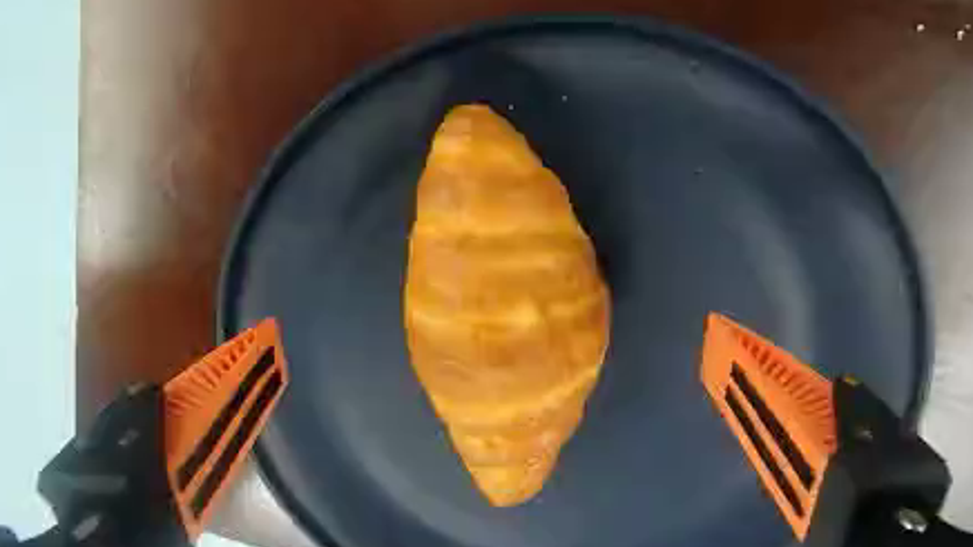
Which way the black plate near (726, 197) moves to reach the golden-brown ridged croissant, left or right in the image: left.
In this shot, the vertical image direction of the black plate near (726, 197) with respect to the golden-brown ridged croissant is up.
